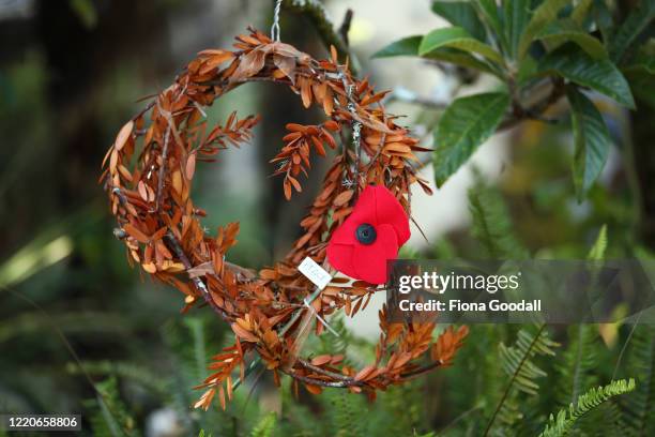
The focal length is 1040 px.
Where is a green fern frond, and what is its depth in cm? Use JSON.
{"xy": [520, 372], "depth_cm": 105.8}
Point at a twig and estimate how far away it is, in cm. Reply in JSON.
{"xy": [195, 280], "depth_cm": 93.6}
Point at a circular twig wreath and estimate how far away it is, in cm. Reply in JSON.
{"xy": [280, 286], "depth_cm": 96.8}
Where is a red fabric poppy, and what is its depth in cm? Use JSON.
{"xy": [369, 236], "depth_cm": 90.8}
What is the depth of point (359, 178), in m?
0.940
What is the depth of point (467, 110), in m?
1.132
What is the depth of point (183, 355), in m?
1.314
